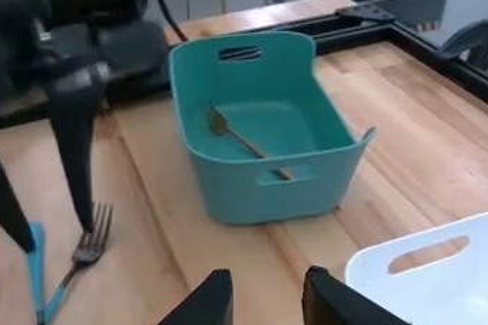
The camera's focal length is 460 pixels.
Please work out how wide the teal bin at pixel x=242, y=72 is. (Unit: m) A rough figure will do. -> Approximately 0.15 meters.
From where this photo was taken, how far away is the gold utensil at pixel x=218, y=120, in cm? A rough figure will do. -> Around 48 centimeters.
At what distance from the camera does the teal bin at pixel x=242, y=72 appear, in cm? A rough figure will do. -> Around 49 centimeters.
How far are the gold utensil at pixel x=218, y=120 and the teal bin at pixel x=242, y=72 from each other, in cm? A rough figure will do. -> 6 centimeters or so.
